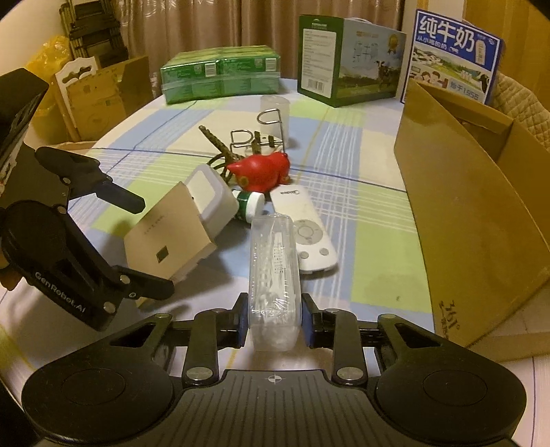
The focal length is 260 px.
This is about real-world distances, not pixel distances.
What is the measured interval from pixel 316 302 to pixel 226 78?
0.51m

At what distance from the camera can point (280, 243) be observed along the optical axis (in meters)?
0.15

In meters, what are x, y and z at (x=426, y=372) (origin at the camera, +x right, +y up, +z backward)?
(0.039, -0.035, -0.052)

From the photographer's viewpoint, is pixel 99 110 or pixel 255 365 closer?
pixel 255 365

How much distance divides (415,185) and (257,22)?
1405 millimetres

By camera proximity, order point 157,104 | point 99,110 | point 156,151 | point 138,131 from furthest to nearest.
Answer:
1. point 99,110
2. point 157,104
3. point 138,131
4. point 156,151

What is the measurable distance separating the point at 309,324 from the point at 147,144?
417 millimetres

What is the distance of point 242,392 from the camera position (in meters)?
0.05

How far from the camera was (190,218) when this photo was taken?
0.658ft

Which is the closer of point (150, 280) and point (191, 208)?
point (150, 280)

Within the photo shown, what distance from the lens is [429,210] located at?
8.88 inches

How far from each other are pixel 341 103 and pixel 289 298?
1.652 ft

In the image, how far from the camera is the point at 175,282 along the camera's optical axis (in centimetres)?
18.6

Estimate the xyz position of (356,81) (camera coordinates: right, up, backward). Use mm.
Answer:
(180, 345, -471)

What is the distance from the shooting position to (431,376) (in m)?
0.05

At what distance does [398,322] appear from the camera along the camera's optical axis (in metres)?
0.08

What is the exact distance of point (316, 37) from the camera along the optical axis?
0.41 m

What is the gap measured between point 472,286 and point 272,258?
139mm

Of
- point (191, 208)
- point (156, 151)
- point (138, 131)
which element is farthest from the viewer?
point (138, 131)

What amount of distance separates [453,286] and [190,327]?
18.5 cm

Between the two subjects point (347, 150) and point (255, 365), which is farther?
point (347, 150)

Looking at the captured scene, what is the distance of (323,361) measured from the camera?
0.556ft

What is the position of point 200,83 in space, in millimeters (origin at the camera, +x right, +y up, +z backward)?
(-166, 344, -480)
